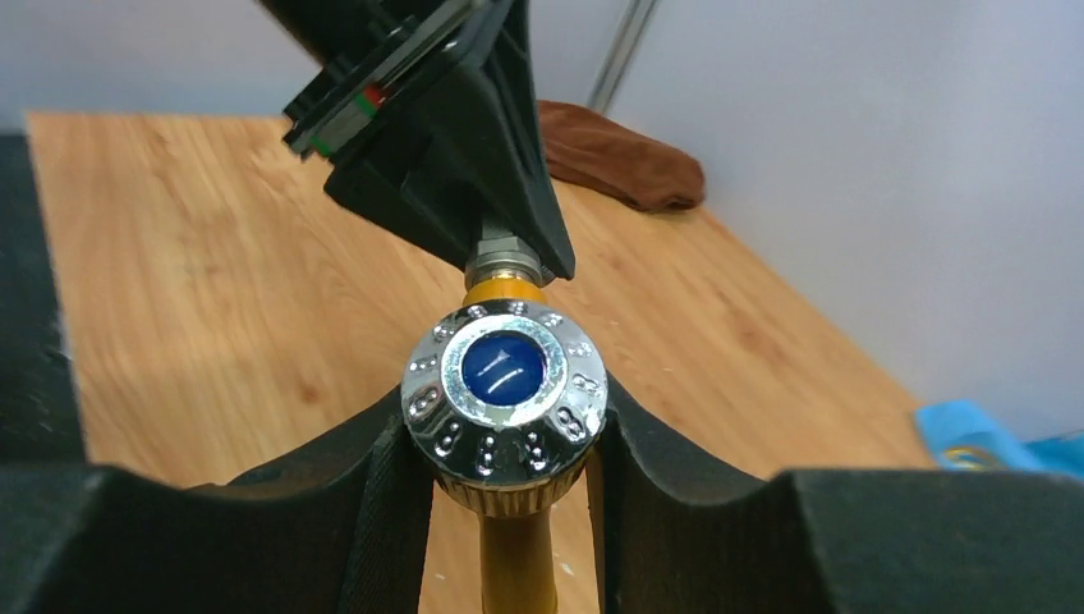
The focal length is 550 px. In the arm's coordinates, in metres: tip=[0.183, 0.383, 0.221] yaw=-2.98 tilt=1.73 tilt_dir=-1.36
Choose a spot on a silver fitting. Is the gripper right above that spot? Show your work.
Silver fitting: at (506, 450)
Where the gripper would land: below the picture
Offset right in the picture: about -0.007 m
Offset up in the picture: about -0.043 m (measured in the arm's xy plane; from this camera angle, the point appears above the landing spot)
Picture right, in the arm's axes = (cos(yaw), sin(yaw)) = (cos(-2.98), sin(-2.98)) = (-0.987, -0.161)
Picture up, in the arm's axes = (-sin(yaw), cos(yaw)) = (0.161, -0.987)
Move = offset right * picture right + offset up * picture up = -0.007 * (-0.987, -0.161) + (-0.043) * (0.161, -0.987) = (0.000, 0.044) m
Target = tip + move = (0.183, 0.383) + (0.000, 0.044) = (0.183, 0.427) m
Distance to move = sqrt(0.000^2 + 0.044^2) = 0.044 m
Lined up (within 0.02 m)? 0.044 >= 0.02, so no
